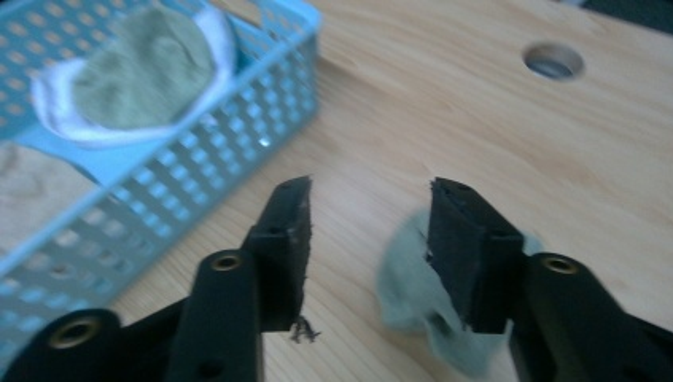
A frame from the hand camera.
Question: Any idea how far the surface at 148,94 is from the surface at 51,113? Roughly is fine.
Answer: 79 mm

Question: Any idea how far the surface at 276,80 is from the surface at 517,43? Roughly is fine.
Answer: 239 mm

Question: Any idea how far the surface at 91,366 is from the surface at 361,341? Roughly is fine.
Answer: 169 mm

Question: depth from camera for the surface at 420,218
Roughly is fine.
Answer: 224 mm

Question: Are the camera and the surface at 517,43 separated by more than 100 mm? (yes/no)
Answer: yes

